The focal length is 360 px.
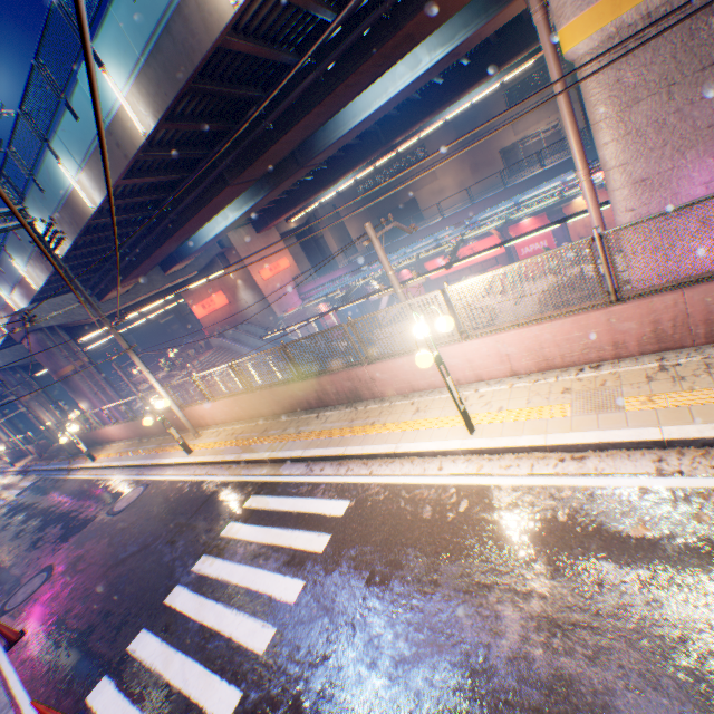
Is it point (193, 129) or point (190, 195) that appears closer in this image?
point (193, 129)

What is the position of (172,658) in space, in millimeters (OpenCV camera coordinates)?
(-2883, 4712, 5574)

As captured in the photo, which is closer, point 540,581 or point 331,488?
point 540,581

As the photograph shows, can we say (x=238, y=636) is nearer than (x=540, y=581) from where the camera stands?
No

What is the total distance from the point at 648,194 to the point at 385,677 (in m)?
8.13

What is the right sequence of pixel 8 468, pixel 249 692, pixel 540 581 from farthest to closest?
1. pixel 8 468
2. pixel 249 692
3. pixel 540 581

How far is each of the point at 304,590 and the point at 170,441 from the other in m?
12.5

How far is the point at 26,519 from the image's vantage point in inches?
662

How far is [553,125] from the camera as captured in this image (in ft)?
126

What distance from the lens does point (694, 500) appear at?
3955mm

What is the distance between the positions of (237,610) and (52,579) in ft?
26.5

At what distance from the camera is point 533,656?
3.47m

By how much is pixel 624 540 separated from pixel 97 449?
2642 cm

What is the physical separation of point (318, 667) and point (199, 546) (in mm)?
4660

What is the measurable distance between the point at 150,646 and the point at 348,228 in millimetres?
55407

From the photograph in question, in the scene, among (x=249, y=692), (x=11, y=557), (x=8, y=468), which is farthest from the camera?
(x=8, y=468)

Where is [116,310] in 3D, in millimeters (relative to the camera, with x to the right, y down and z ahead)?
(-17720, -3412, 26312)

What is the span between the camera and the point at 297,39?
34.8 feet

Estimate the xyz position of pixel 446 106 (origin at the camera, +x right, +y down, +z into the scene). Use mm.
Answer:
(6187, -17254, 24594)

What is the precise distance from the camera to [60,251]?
1709cm

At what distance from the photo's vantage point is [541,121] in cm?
3881

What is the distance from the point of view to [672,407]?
4.85 meters

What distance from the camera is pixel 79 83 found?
11.2 metres
